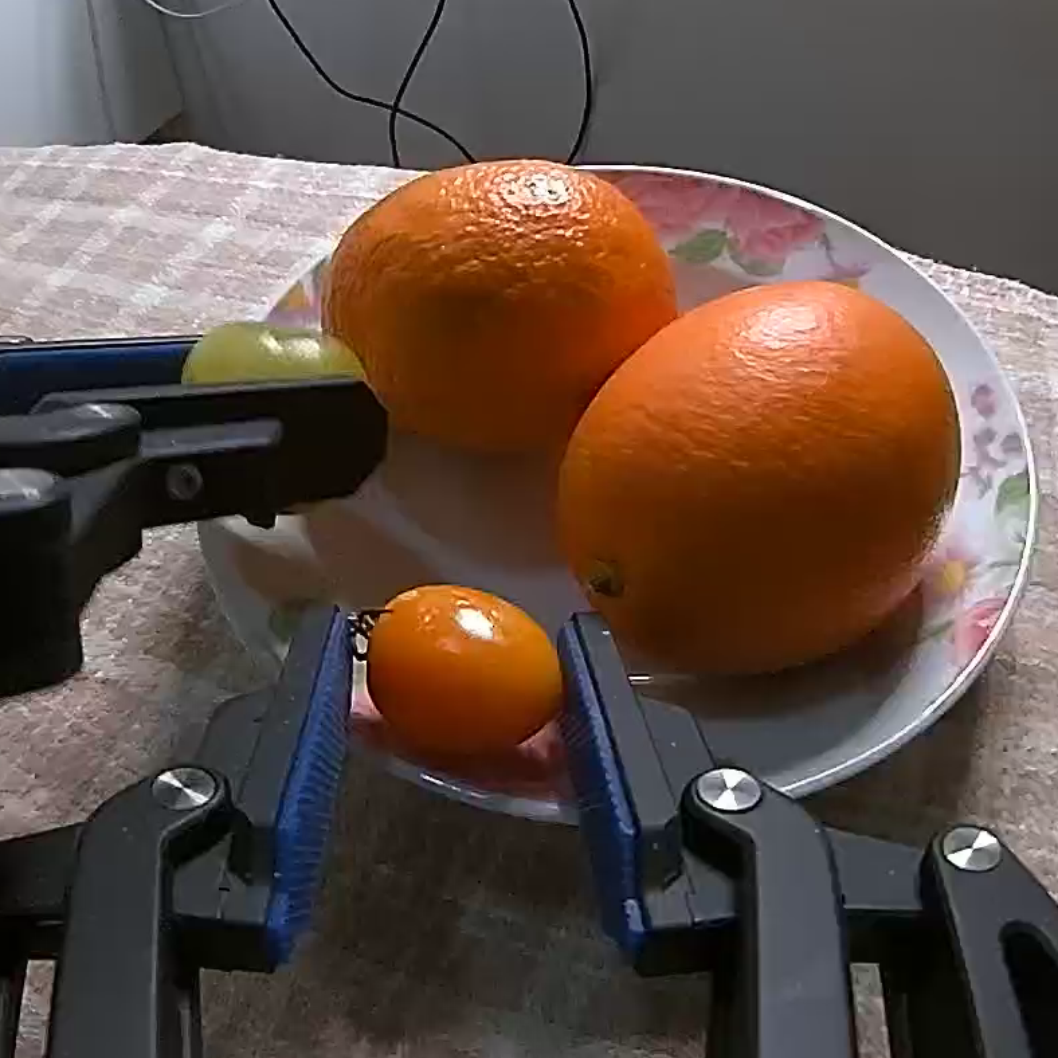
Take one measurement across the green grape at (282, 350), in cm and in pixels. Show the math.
Actual size ≈ 2.8 cm
Opposite edges: (188, 354), (348, 348)
Size in pixels = √((348 − 188)² + (354 − 348)²) = 160 px
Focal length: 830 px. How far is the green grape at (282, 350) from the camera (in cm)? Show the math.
Distance = focal length × actual size ÷ size in pixels = 830 × 2.8 ÷ 160 = 14.5 cm
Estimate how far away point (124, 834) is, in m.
0.07
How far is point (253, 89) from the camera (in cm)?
64.1
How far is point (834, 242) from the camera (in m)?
0.20
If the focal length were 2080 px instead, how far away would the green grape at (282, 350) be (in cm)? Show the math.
Distance = focal length × actual size ÷ size in pixels = 2080 × 2.8 ÷ 160 = 36.4 cm
